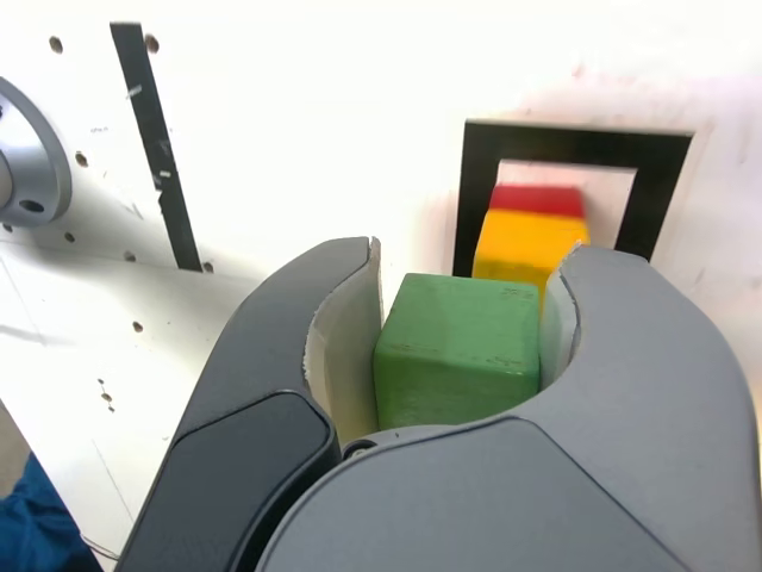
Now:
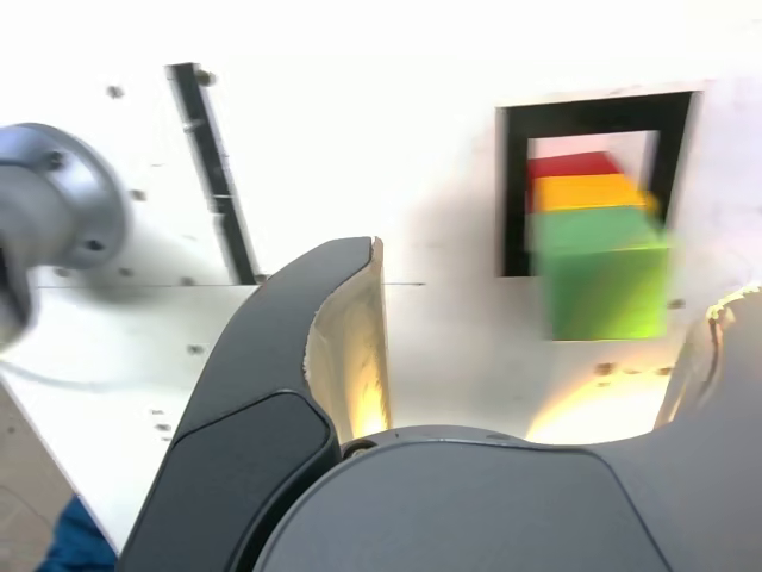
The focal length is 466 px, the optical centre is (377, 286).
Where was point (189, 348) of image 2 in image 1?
[135, 324]
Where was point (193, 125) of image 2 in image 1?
[137, 93]
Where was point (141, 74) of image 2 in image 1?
[83, 28]
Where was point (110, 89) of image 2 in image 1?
[53, 42]
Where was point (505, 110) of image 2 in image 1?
[471, 124]
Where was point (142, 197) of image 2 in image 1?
[85, 162]
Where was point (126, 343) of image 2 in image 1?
[72, 308]
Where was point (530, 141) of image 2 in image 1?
[501, 161]
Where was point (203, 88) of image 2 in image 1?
[150, 54]
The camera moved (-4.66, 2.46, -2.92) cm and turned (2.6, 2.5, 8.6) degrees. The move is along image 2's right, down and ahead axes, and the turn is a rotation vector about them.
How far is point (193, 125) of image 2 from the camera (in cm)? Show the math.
In image 1: (137, 93)
Lens distortion: small
With the camera's turn undone = (137, 93) rotated by (-2.6, -2.5, -8.6) degrees = (90, 152)
Disparity in x = 90 - 193 = -103 px
Pixels from centre = 90 - 377 = -287 px
Depth = (focal length · move right - pixels from centre · move ahead) / disparity = (466 · (-4.66) - (-287) · (-2.92)) / (-103) = (-2171.56 - 838.04) / (-103) = -3009.6 / (-103) = 29.2 cm
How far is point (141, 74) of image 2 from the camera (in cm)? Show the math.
In image 1: (83, 28)
Lens distortion: small
With the camera's turn undone = (83, 28) rotated by (-2.6, -2.5, -8.6) degrees = (26, 96)
Disparity in x = 26 - 141 = -115 px
Pixels from centre = 26 - 377 = -351 px
Depth = (focal length · move right - pixels from centre · move ahead) / disparity = (466 · (-4.66) - (-351) · (-2.92)) / (-115) = (-2171.56 - 1024.92) / (-115) = -3196.48 / (-115) = 27.8 cm
